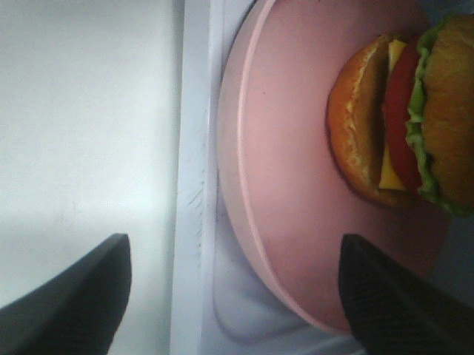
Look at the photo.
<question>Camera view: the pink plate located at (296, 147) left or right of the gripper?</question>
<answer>right</answer>
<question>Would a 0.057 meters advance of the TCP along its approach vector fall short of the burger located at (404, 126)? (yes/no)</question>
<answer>Yes</answer>
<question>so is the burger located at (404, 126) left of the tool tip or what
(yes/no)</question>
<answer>No</answer>
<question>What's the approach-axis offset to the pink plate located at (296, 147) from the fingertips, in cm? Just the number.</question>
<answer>10.1</answer>
